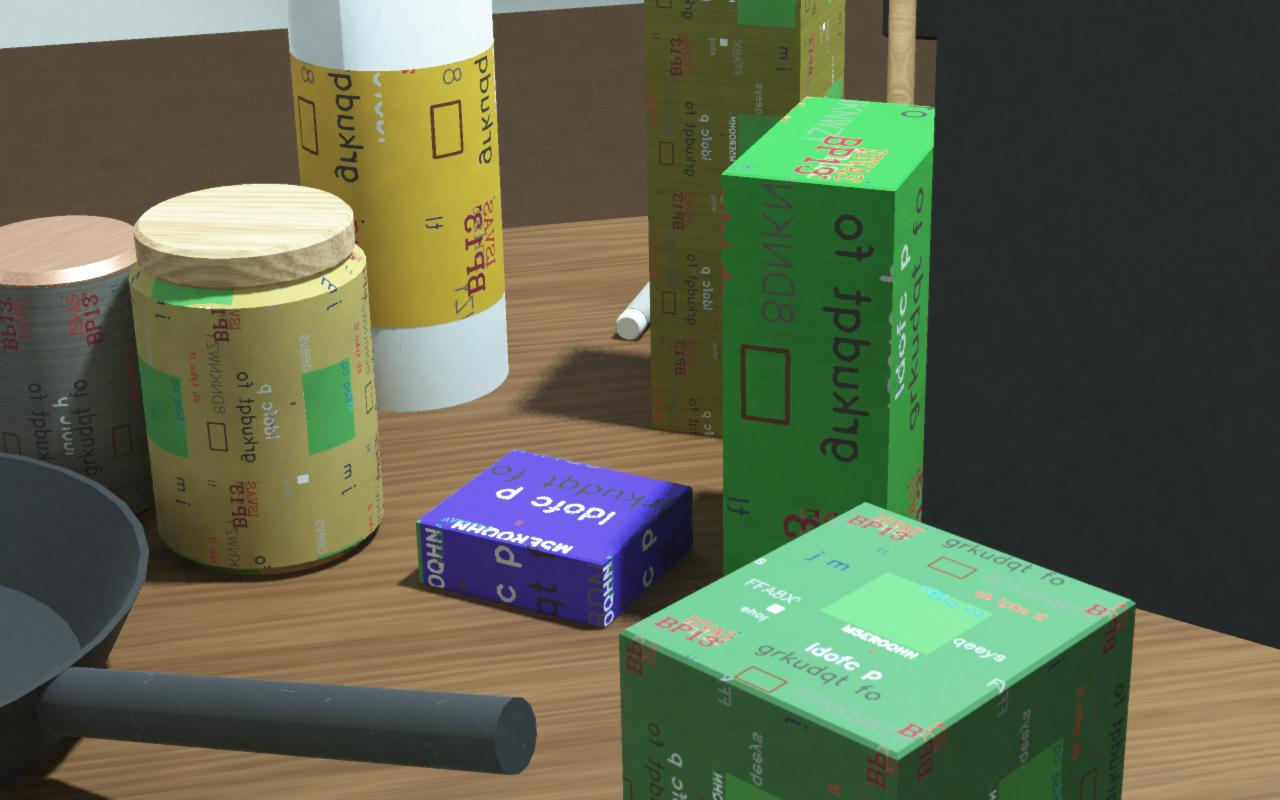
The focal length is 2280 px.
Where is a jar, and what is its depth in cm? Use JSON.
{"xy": [257, 377], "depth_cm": 83.3}
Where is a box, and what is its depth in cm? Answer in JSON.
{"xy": [824, 320], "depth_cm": 78.1}
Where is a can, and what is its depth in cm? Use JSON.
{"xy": [73, 352], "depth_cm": 87.7}
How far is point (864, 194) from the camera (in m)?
0.758
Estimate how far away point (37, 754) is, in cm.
74.7
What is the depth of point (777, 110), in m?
0.912
